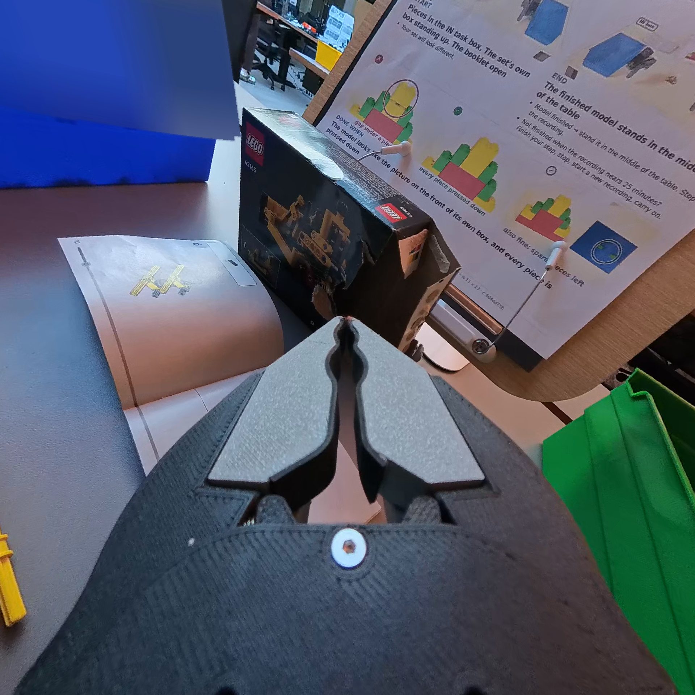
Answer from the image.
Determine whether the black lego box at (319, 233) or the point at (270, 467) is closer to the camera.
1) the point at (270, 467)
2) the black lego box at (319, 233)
1

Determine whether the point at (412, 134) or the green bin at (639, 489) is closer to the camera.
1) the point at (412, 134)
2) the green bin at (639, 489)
2

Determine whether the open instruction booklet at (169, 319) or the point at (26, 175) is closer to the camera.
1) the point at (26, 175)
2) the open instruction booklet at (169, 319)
2

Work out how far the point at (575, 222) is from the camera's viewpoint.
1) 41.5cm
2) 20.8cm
2

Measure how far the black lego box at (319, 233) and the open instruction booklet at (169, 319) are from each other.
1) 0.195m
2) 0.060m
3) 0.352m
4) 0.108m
4

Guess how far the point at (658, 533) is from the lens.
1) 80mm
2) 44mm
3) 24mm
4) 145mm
4

